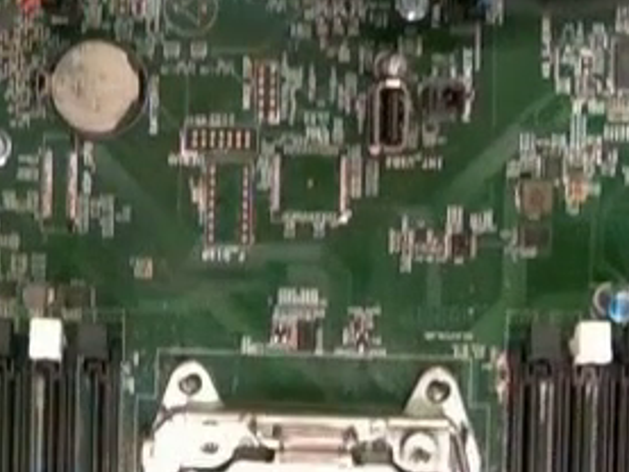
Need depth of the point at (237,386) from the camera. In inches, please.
approx. 8.1 inches
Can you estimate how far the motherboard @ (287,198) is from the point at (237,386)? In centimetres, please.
approx. 4.4 centimetres
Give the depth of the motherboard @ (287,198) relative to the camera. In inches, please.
approx. 8.1 inches
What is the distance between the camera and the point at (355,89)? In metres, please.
approx. 0.204 metres
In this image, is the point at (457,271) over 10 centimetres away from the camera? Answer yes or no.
yes
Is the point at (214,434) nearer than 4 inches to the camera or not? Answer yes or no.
no
